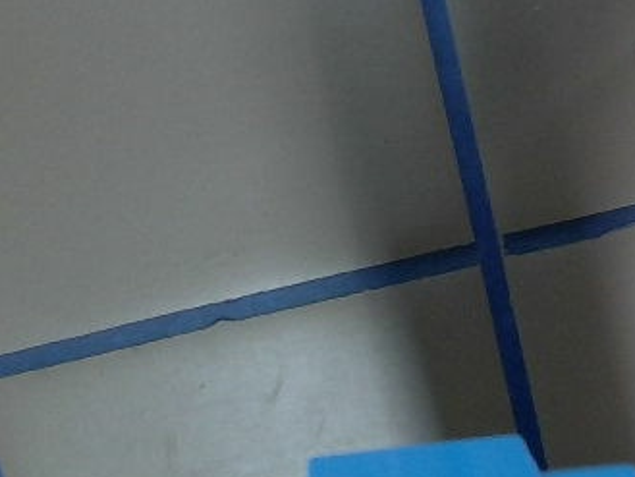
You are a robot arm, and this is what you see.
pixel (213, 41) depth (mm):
381
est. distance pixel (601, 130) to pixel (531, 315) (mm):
83
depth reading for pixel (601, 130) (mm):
362
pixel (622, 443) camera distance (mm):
370
